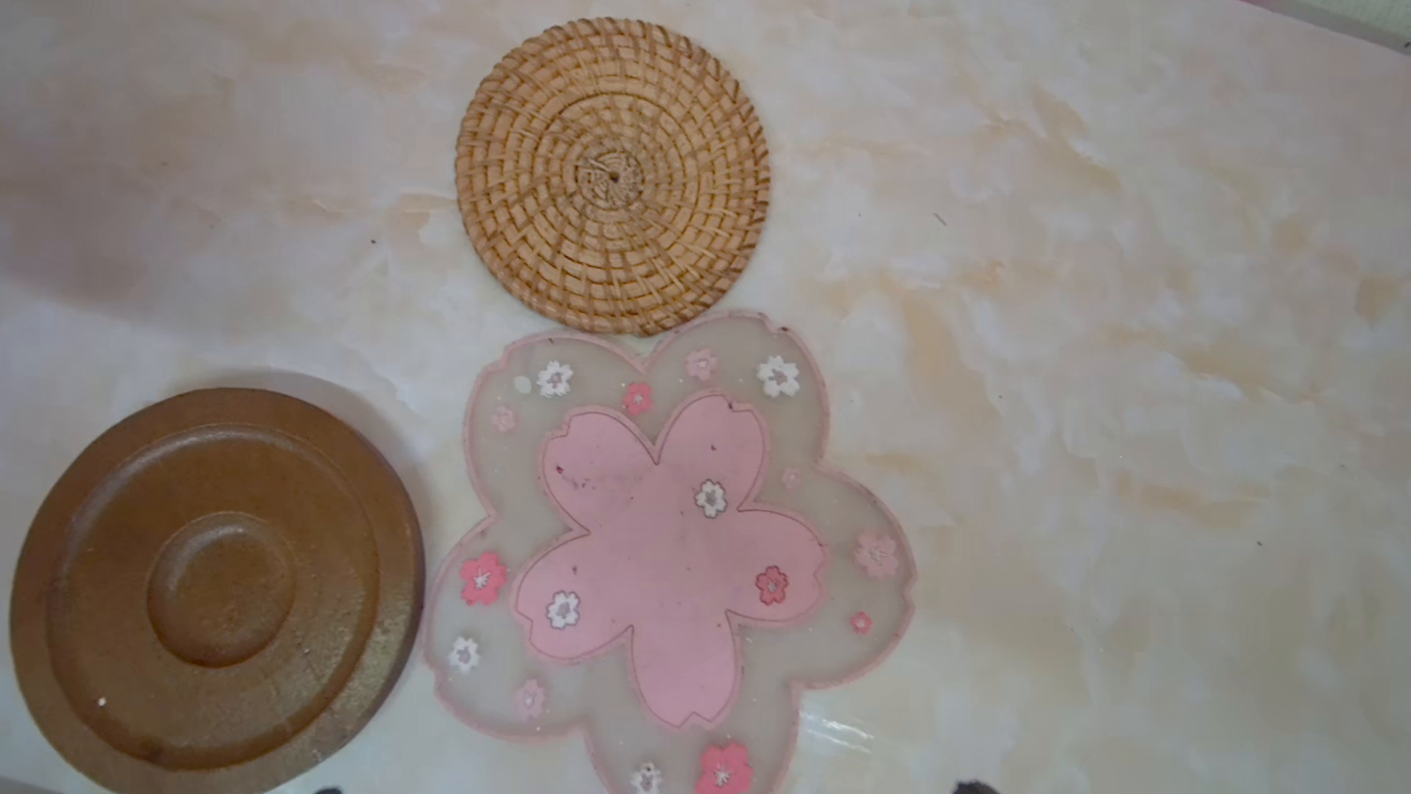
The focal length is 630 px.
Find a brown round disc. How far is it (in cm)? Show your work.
Pixel: (219, 568)
Endpoints: (62, 477), (366, 720)
Apparent size = √((366 − 62)² + (720 − 477)²) = 389 px
Real size ≈ 11.0 cm
Distance = focal length × real size / apparent size = 630 × 11.0 / 389 = 17.8 cm
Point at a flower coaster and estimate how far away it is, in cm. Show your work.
Pixel: (681, 576)
Endpoints: (465, 433), (871, 666)
Apparent size = √((871 − 465)² + (666 − 433)²) = 468 px
Real size ≈ 14.7 cm
Distance = focal length × real size / apparent size = 630 × 14.7 / 468 = 19.8 cm
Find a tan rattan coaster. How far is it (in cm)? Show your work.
Pixel: (612, 167)
Endpoints: (456, 171), (769, 179)
Apparent size = √((769 − 456)² + (179 − 171)²) = 313 px
Real size ≈ 10.8 cm
Distance = focal length × real size / apparent size = 630 × 10.8 / 313 = 21.7 cm
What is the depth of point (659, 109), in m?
0.22
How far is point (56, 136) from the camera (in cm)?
20.7
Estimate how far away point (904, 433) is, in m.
0.21
